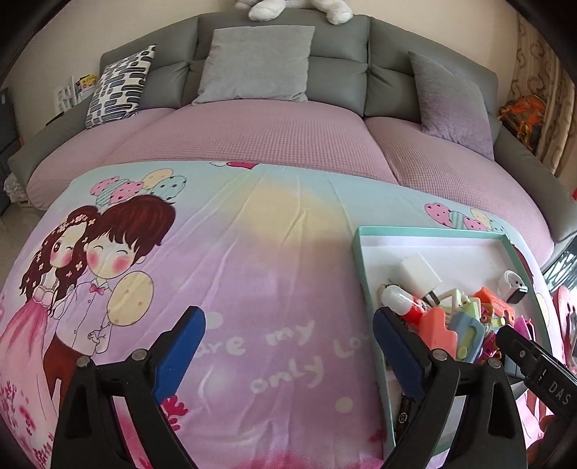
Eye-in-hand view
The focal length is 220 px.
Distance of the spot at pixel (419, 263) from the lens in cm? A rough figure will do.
19 centimetres

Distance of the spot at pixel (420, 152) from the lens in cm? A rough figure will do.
46 centimetres

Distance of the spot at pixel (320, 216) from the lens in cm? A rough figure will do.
26 centimetres

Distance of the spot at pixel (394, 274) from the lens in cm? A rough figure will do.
20 centimetres

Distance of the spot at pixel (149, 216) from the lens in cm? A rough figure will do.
25 centimetres

